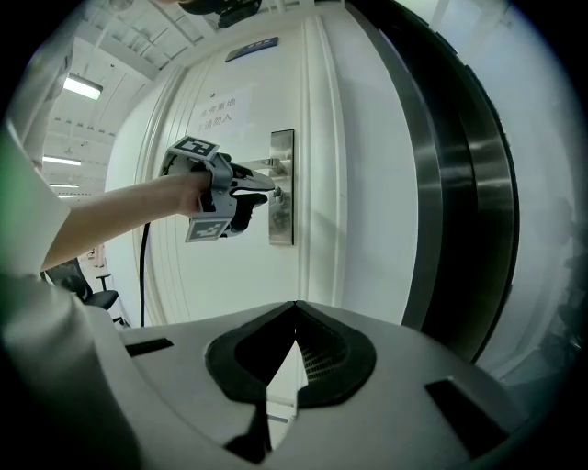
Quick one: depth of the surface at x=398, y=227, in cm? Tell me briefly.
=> The surface at x=398, y=227 is at a depth of 27.9 centimeters.
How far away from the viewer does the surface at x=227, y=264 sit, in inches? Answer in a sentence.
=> The camera sees the surface at x=227, y=264 at a depth of 16.4 inches.
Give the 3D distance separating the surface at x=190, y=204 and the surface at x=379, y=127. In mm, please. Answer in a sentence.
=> The vector from the surface at x=190, y=204 to the surface at x=379, y=127 has a length of 435 millimeters.
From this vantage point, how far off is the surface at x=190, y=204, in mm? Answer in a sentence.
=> The z-distance from the camera to the surface at x=190, y=204 is 150 millimeters.
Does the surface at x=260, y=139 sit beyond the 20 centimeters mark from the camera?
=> yes
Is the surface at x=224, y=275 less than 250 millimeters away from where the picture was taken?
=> no
